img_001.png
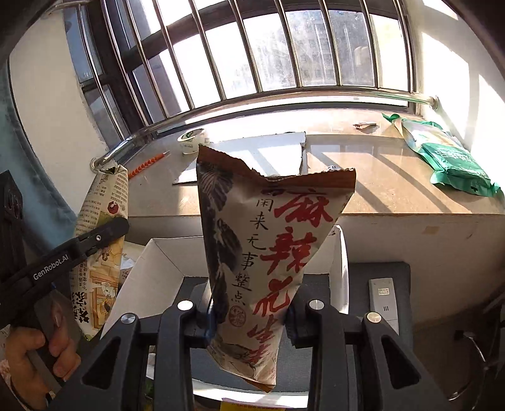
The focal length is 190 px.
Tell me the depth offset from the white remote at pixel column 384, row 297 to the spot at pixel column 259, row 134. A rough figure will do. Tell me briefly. 25 centimetres farther.
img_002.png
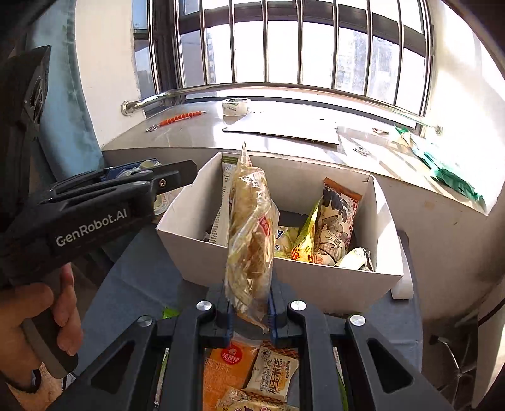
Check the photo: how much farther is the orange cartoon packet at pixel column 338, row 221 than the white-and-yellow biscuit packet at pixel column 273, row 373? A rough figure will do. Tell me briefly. Close to 11 centimetres.
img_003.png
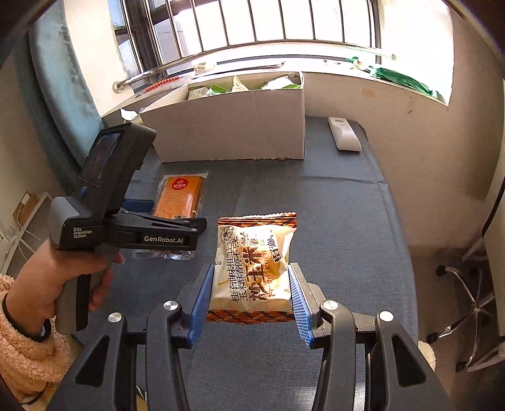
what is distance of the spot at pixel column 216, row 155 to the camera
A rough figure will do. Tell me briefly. Maybe 32 centimetres.
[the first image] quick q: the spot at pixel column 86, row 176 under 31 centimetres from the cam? no
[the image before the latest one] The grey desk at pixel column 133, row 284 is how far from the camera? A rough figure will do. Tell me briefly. Close to 28 centimetres.
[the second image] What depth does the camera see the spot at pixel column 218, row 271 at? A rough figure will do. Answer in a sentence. It's about 23 centimetres away.
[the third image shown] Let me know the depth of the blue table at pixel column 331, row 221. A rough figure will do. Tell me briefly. Maybe 21 centimetres.
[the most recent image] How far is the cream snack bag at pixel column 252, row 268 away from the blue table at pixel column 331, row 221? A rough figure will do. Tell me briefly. roughly 14 centimetres
